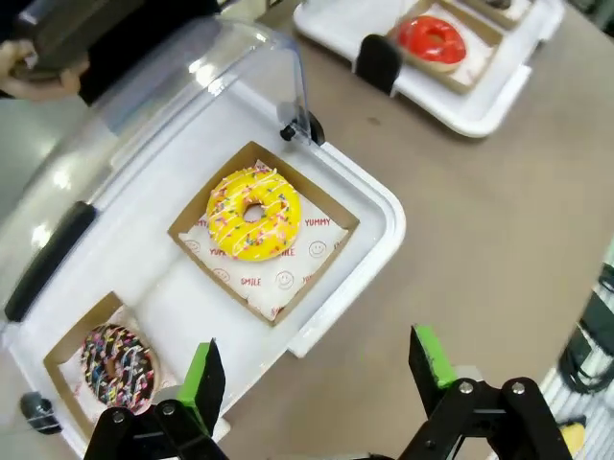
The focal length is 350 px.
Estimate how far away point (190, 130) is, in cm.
38.1
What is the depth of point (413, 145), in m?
0.377
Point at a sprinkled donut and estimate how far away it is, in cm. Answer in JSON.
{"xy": [116, 361], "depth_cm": 29.1}
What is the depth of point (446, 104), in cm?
36.8
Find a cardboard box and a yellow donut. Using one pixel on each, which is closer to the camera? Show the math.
Cardboard box: at (252, 152), depth ≈ 35.2 cm
Yellow donut: at (254, 241), depth ≈ 31.7 cm
Depths: 31.7 < 35.2
Answer: yellow donut
